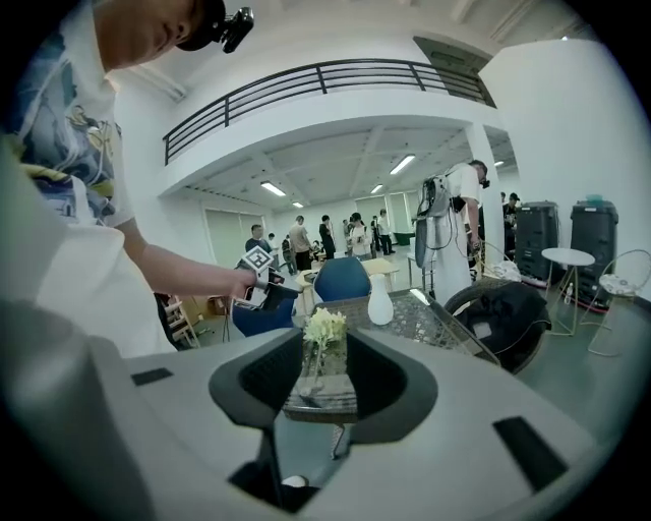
**Question:** How far does the spot at (330,132) lie from the point of view of this shot (meters)?
**Answer:** 2.08 metres.

**Question:** In terms of distance to the camera, which is greater: the spot at (230,181) or the spot at (277,292)?
**Answer:** The spot at (230,181).

**Question:** Depth of the spot at (438,155) from the viewer (meters)?
**Answer:** 3.09 metres.

**Question:** Let me know the depth of the spot at (313,319). (in meters)
**Answer:** 0.59 metres.

**Question:** Depth of the spot at (247,231) from the viewer (meters)?
**Answer:** 4.81 metres.

